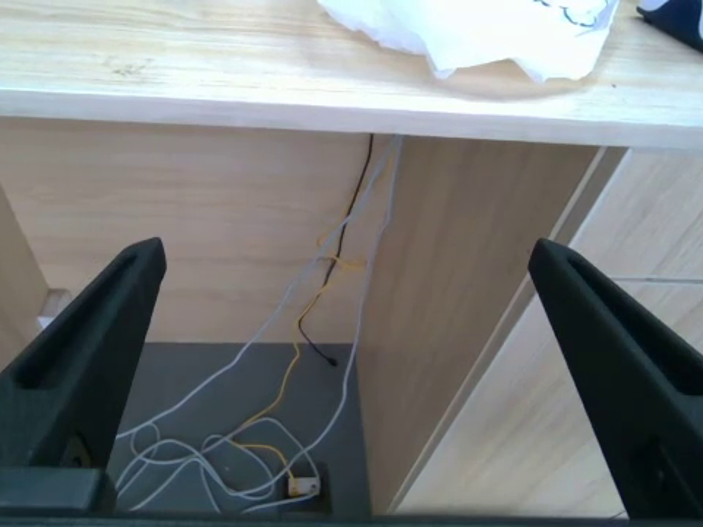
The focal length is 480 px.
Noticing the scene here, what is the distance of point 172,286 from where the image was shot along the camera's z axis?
3.642ft

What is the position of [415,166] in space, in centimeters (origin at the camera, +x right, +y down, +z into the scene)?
(10.2, -15.8, 81.1)

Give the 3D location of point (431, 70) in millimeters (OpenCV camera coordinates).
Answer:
(54, -133, 346)

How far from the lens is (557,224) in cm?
42.0

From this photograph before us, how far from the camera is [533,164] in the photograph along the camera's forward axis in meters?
0.460

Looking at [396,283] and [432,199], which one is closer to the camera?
[432,199]

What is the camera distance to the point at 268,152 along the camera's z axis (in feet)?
2.896

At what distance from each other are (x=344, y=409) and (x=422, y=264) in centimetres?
56.7

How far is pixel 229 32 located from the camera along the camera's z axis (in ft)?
1.183

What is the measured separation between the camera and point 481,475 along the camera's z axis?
2.540 feet

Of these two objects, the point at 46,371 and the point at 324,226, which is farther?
the point at 324,226

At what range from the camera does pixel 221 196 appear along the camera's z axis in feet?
3.085

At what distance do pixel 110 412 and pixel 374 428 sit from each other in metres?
1.013

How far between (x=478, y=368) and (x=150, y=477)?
828 mm

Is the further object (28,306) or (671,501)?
(28,306)

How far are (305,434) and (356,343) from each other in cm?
25.5

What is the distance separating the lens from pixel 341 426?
3.807 ft

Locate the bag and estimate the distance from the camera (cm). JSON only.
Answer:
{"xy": [478, 30], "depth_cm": 32.2}
